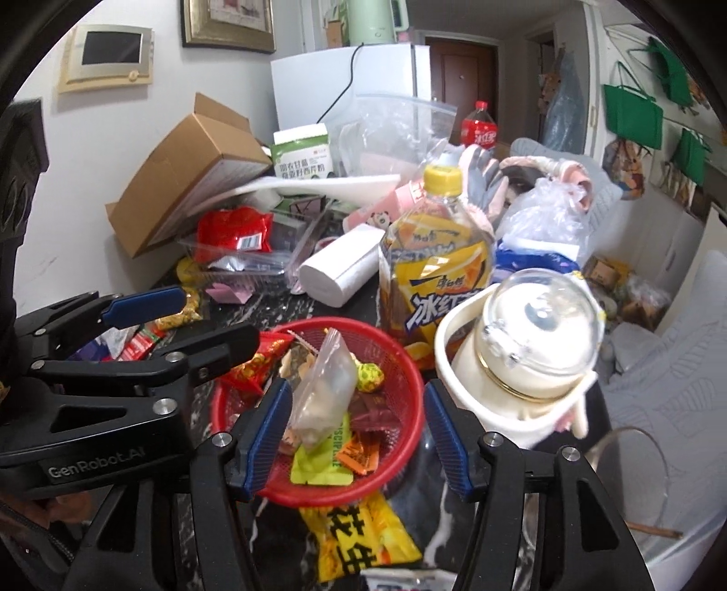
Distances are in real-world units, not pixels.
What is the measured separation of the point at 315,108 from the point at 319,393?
87.5 cm

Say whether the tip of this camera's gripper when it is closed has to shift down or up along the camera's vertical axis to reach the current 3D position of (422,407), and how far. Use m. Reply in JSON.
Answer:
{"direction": "down", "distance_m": 0.037}

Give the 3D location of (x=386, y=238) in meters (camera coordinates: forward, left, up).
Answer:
(0.228, -0.024, 0.060)

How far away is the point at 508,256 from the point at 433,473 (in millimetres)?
283

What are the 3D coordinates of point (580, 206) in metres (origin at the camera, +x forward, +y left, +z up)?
(0.302, -0.338, 0.158)

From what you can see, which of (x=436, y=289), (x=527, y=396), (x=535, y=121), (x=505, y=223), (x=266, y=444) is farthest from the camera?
(x=535, y=121)

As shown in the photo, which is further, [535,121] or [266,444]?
[535,121]

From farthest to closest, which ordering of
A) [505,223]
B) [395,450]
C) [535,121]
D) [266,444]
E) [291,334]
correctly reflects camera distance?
[535,121]
[505,223]
[291,334]
[395,450]
[266,444]

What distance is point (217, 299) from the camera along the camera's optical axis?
1.282 ft

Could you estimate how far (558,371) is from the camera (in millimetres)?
115

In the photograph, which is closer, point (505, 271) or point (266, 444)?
point (266, 444)

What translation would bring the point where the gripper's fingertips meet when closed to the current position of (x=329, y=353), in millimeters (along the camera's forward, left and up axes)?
(94, 24, 2)

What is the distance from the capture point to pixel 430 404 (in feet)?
0.351

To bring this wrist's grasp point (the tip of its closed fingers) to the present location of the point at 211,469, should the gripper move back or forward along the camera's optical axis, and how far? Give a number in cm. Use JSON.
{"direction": "back", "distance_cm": 6.9}

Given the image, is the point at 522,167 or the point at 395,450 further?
the point at 522,167

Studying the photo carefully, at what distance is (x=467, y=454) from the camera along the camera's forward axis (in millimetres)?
70

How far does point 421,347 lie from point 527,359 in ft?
0.455

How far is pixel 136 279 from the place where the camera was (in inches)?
17.20

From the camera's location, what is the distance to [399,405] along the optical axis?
228mm

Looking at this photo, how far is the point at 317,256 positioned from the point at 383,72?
2.282 feet

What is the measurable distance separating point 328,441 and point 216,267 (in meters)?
0.326

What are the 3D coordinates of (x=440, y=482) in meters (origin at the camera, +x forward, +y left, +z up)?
(0.202, -0.071, -0.148)

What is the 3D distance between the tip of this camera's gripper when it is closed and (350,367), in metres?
0.093

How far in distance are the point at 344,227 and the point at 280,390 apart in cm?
39.0

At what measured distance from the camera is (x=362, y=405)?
0.734 ft

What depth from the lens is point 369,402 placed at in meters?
0.225

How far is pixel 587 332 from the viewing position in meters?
0.119
